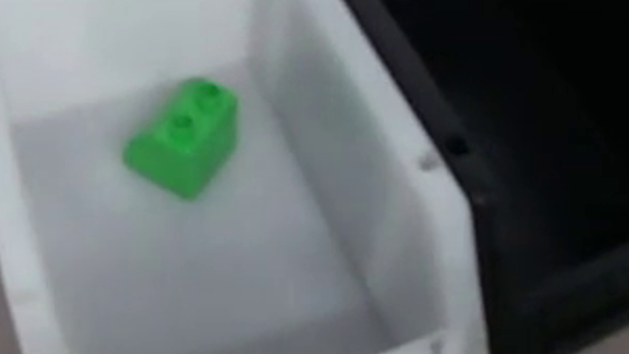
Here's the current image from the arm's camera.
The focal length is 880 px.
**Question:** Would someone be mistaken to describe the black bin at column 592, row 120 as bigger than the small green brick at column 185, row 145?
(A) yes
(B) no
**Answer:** (B) no

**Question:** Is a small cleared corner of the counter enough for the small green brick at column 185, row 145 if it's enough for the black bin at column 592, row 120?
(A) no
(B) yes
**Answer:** (B) yes

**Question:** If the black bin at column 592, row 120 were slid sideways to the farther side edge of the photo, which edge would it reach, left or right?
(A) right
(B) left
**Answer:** (B) left

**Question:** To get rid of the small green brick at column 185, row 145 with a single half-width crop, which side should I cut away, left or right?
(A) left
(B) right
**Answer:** (A) left

